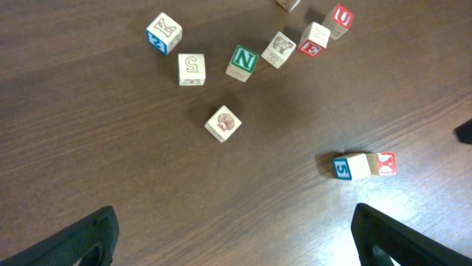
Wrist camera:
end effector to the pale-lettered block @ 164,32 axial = 23.3 cm
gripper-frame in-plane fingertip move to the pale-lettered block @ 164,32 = 8.4 cm left, then 5.6 cm up
